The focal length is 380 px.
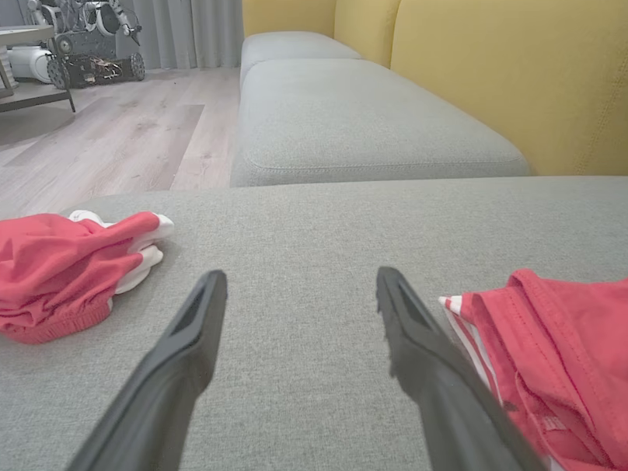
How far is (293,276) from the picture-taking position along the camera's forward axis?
32.8 centimetres

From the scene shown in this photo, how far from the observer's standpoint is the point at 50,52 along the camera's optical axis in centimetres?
271.9

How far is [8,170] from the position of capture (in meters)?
1.459

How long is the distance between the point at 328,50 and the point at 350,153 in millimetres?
1380

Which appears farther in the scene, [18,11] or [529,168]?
[18,11]

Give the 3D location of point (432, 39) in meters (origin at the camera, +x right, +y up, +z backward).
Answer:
(0.374, 0.620, -1.217)

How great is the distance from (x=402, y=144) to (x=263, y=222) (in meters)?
0.401

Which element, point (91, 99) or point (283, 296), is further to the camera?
point (91, 99)

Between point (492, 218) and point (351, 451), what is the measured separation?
11.77 inches

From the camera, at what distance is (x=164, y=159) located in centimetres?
158.8

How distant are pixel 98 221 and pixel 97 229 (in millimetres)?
44

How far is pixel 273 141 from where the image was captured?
0.717 m

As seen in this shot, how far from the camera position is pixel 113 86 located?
2.842m

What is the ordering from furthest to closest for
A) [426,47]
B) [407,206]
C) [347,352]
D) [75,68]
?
[75,68] → [426,47] → [407,206] → [347,352]

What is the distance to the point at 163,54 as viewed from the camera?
11.301ft

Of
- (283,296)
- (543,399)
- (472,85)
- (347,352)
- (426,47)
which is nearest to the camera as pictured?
(543,399)

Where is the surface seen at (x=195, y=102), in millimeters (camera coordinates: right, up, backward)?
(-752, 843, -2400)

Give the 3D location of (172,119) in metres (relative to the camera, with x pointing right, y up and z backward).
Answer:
(-0.785, 0.645, -2.084)

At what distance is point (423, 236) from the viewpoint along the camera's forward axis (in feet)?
1.246

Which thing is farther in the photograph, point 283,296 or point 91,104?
point 91,104

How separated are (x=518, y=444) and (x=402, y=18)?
5.508ft

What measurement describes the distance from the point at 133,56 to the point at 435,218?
11.078 feet

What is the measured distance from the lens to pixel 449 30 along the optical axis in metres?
1.108
